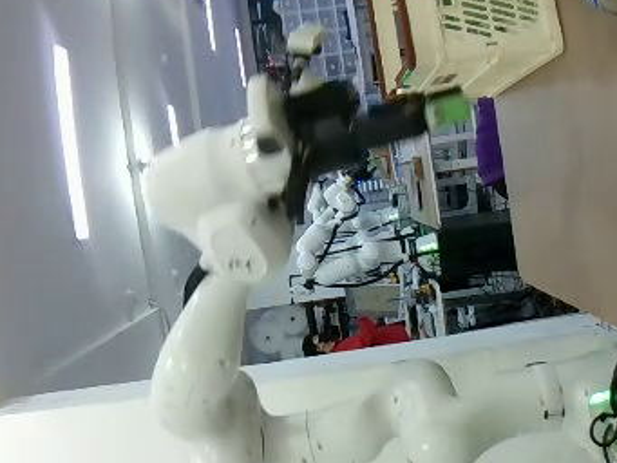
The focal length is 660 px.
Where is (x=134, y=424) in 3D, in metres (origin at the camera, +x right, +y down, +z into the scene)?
(-0.575, 0.614, 2.011)

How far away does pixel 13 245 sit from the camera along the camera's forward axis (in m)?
2.61

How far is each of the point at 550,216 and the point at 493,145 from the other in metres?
0.81

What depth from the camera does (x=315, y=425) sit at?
0.94 m

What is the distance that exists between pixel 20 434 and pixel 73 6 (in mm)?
2511

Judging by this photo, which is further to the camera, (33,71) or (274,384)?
(33,71)

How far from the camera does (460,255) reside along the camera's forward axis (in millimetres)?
3517

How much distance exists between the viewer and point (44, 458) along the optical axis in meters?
2.04

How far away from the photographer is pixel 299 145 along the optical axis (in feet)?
2.03

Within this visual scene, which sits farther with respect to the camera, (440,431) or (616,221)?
(440,431)

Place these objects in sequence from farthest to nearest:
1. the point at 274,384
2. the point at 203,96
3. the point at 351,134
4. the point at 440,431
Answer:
the point at 203,96 → the point at 274,384 → the point at 440,431 → the point at 351,134

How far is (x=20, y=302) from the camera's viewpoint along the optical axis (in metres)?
2.59

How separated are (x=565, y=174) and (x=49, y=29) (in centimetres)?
305.2

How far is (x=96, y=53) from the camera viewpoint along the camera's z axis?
3864mm

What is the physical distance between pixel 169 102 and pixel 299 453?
4.83 meters

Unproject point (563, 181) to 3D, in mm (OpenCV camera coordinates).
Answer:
(352, -75, 858)

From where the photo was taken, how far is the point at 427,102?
584 mm

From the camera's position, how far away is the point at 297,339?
5.80 meters

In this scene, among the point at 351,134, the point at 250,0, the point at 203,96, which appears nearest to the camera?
the point at 351,134

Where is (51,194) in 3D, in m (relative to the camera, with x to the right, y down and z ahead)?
(-1.268, -0.204, 3.063)

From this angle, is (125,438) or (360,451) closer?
(360,451)

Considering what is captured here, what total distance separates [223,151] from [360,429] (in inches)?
19.43

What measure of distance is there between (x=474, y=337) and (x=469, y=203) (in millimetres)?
2095
